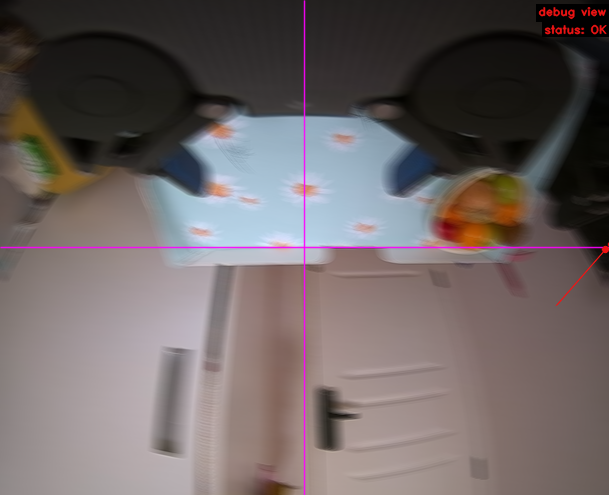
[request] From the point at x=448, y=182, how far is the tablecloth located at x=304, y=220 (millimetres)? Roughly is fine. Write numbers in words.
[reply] two hundred forty-seven millimetres
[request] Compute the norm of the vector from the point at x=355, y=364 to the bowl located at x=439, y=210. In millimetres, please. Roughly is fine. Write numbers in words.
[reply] nine hundred ninety-five millimetres
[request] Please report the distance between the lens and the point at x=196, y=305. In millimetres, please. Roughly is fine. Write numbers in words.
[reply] five hundred twenty-three millimetres
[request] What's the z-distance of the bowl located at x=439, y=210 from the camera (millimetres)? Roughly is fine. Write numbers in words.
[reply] four hundred one millimetres
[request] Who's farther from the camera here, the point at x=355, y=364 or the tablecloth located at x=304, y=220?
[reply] the point at x=355, y=364
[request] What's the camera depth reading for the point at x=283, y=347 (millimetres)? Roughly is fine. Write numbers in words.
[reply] one thousand two hundred seventy-eight millimetres
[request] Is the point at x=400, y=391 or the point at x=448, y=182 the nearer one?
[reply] the point at x=448, y=182
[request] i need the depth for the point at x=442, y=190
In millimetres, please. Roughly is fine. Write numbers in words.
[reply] four hundred ten millimetres
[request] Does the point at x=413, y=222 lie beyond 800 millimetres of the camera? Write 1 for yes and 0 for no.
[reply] 0
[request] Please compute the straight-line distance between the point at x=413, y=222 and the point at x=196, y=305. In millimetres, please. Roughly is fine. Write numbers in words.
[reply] four hundred thirty-three millimetres
